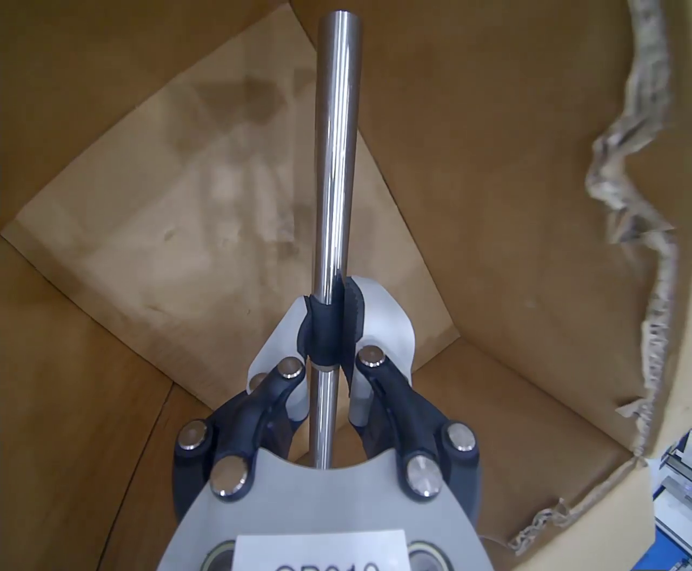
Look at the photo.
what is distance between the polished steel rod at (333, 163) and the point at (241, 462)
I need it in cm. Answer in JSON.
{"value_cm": 10.3}
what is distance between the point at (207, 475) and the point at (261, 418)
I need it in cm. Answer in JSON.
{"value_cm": 1.9}
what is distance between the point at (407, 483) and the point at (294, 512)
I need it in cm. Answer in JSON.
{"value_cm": 2.7}
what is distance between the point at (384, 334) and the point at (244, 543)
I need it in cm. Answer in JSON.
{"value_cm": 6.8}
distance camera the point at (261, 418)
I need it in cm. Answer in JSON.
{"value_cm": 7.2}
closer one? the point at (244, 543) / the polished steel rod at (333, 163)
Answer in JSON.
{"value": "point at (244, 543)"}
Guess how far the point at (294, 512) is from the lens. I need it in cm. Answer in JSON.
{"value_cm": 6.0}
